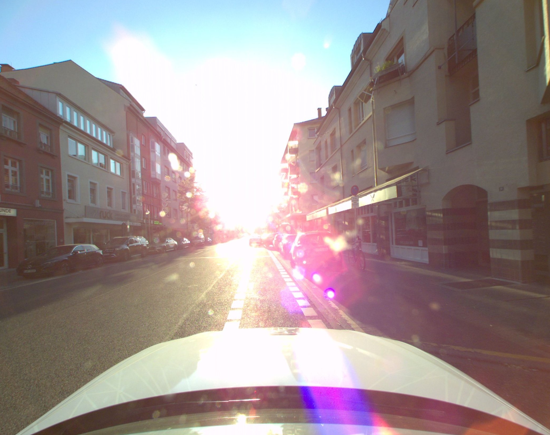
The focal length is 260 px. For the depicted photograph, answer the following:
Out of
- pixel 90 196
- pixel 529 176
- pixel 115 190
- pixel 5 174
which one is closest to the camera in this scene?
pixel 529 176

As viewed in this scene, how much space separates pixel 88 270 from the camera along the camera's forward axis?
14.0 meters

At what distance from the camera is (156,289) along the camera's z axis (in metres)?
7.29

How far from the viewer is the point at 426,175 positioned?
952cm

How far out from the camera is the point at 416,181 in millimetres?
9887

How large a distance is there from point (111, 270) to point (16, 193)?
7960 millimetres

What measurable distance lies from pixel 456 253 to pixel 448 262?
607 millimetres

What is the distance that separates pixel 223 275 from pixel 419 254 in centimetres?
794

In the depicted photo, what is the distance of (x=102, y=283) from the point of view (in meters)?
8.66

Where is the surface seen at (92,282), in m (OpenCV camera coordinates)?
(-6.64, 2.34, 9.24)

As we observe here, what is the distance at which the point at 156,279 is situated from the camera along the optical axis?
9.05m

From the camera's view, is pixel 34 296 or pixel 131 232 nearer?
pixel 34 296

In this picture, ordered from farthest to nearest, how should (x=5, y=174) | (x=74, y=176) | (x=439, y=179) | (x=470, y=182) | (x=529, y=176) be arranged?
(x=74, y=176)
(x=5, y=174)
(x=439, y=179)
(x=470, y=182)
(x=529, y=176)

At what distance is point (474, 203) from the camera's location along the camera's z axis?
29.8 ft

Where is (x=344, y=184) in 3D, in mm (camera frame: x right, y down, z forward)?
(4916, -2236, 18311)

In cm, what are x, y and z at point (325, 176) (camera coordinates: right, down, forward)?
(451, -362, 2331)

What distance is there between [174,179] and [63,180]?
22701 mm

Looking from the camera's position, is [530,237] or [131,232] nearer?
[530,237]

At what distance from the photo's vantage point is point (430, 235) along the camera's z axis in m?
9.34

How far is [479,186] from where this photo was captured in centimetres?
729

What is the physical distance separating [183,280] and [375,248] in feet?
33.9

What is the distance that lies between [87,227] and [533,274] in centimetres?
2523

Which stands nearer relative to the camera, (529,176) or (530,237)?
(529,176)
